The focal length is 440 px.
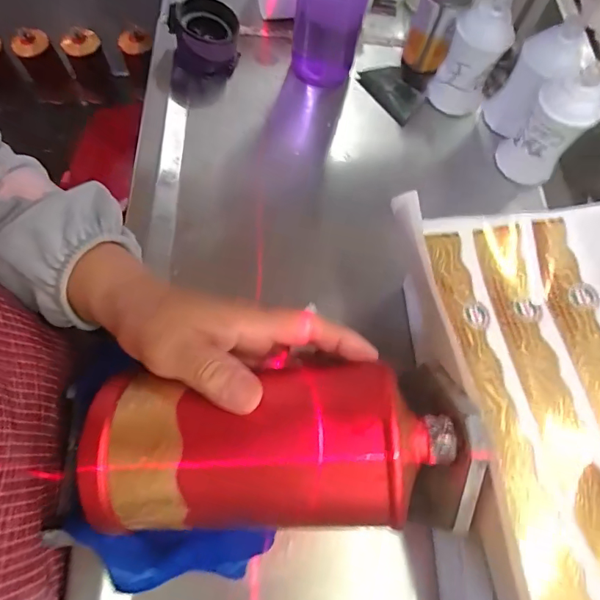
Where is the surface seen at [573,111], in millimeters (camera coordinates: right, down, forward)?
(243, -168, 394)

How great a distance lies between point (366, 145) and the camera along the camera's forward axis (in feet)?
1.723

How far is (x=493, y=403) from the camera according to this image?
31.7 centimetres

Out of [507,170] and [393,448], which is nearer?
[393,448]

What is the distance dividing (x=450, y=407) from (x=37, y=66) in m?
1.354

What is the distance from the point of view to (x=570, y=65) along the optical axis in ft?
1.315

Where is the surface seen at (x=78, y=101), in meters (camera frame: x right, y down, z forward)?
(-0.607, -0.544, 1.205)

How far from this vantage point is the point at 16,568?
230 mm

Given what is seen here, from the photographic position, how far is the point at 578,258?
1.216 feet

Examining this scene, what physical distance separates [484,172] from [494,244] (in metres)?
0.172

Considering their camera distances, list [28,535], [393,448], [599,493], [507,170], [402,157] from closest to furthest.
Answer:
[393,448] → [28,535] → [599,493] → [507,170] → [402,157]

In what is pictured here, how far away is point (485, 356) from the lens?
329mm

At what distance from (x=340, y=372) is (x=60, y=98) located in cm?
131.3

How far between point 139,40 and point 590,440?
1.191 m

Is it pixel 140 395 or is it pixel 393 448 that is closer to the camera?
pixel 393 448

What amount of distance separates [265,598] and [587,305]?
33.1cm

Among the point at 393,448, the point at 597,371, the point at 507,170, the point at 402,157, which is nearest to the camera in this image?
the point at 393,448

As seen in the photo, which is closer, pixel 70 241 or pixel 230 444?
pixel 230 444

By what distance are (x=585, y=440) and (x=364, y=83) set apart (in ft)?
1.382

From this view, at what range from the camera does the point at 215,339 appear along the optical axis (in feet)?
0.792

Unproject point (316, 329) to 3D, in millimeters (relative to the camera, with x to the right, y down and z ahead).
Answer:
(9, 17, 252)

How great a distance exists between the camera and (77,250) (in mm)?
282

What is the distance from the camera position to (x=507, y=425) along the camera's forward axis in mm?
315
